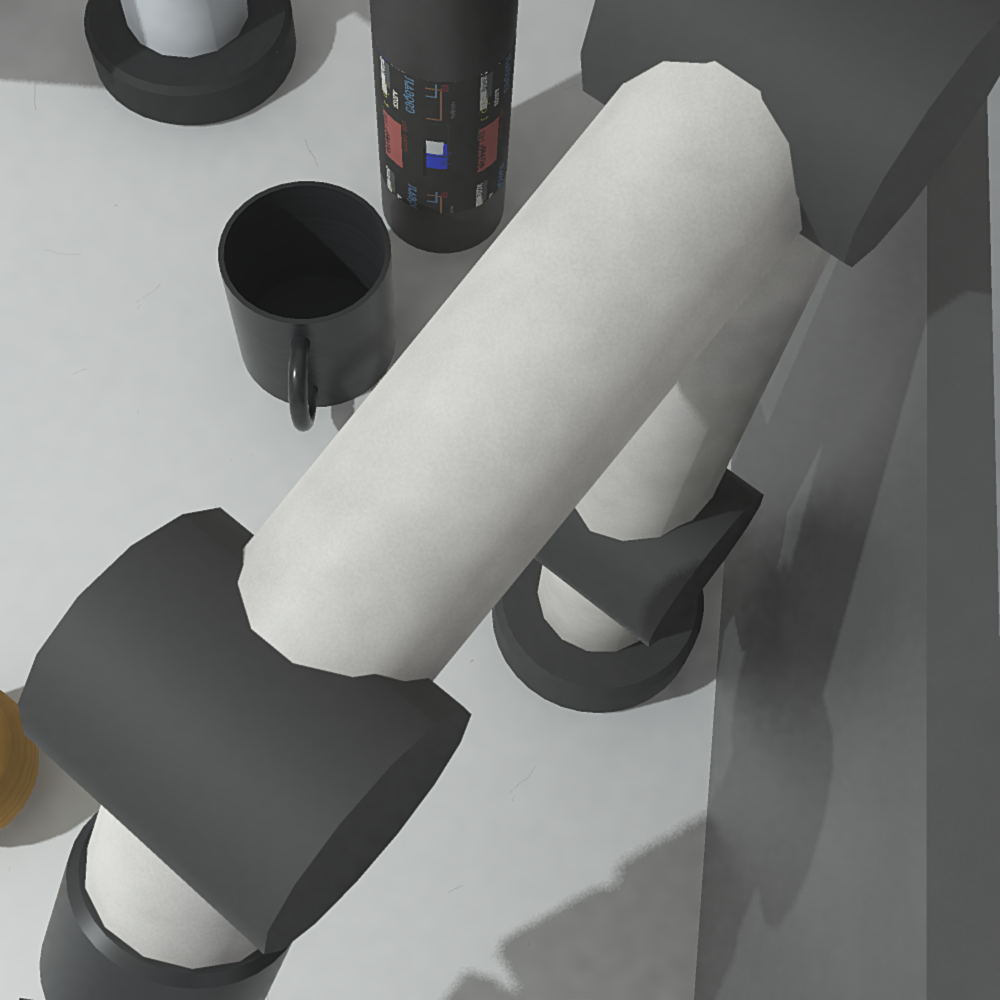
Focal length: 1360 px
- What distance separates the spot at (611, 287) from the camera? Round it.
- That's 35 centimeters.
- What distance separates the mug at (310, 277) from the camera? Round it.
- That's 82 centimeters.
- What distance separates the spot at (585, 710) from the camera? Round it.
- That's 71 centimeters.
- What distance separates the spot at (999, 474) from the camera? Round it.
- That's 157 centimeters.
